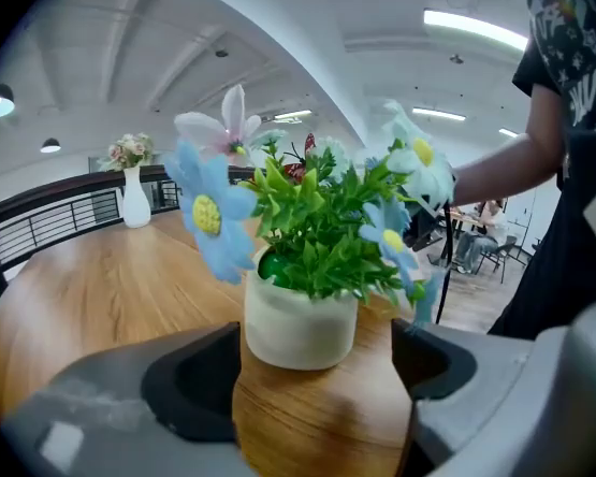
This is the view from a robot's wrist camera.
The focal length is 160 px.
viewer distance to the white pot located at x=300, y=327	10cm
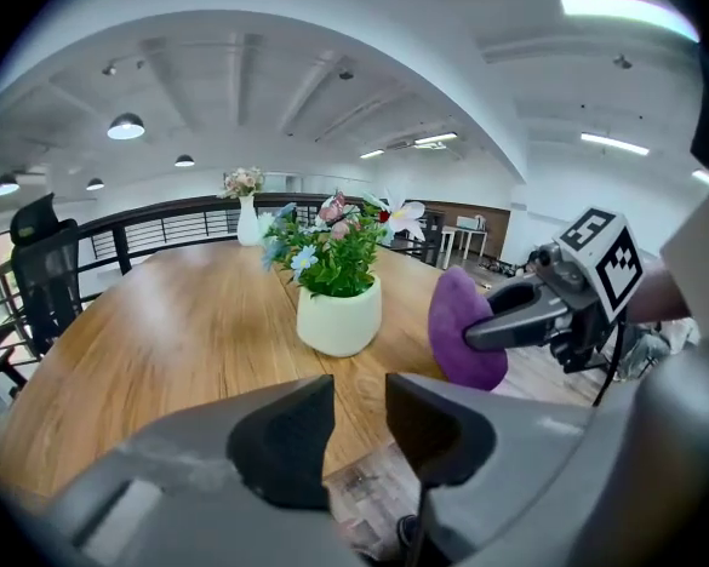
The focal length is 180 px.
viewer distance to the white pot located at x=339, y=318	20cm
